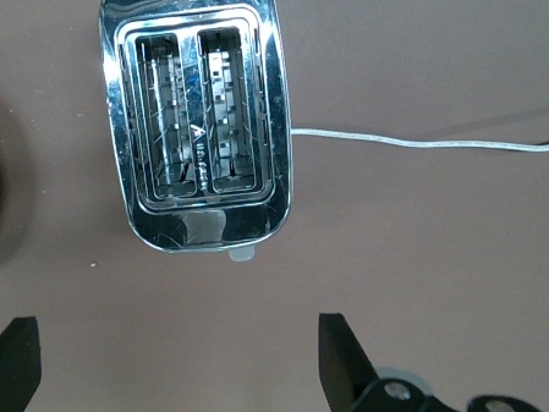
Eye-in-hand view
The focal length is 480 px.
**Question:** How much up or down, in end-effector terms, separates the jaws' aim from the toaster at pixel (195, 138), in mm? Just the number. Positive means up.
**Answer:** +42

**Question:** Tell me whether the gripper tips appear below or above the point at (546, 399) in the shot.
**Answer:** above

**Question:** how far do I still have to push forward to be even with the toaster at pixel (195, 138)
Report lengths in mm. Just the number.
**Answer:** 250

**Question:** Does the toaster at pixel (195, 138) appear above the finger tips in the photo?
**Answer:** yes

